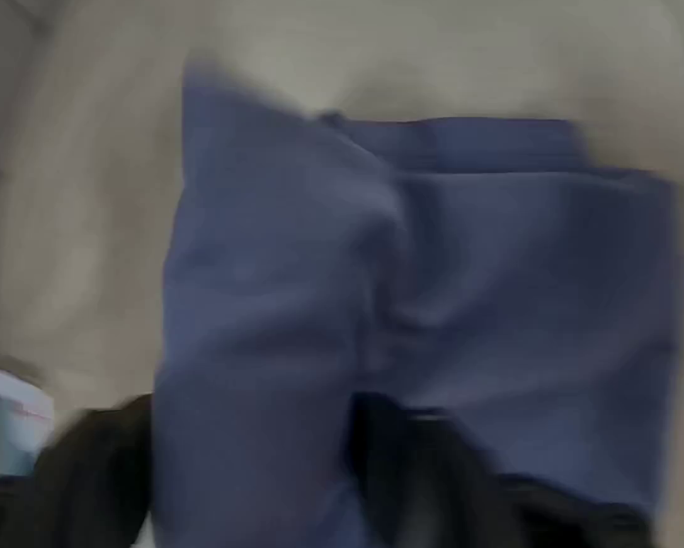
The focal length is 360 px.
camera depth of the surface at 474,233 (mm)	144
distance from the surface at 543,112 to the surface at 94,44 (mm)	318
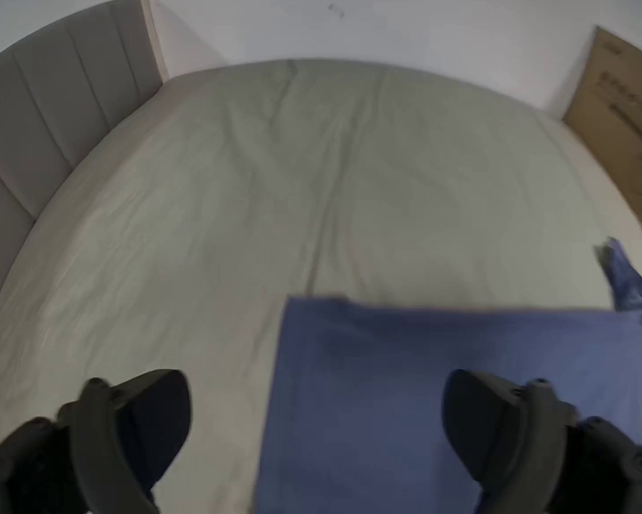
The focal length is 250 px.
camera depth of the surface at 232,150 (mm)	323
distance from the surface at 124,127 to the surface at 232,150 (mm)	391
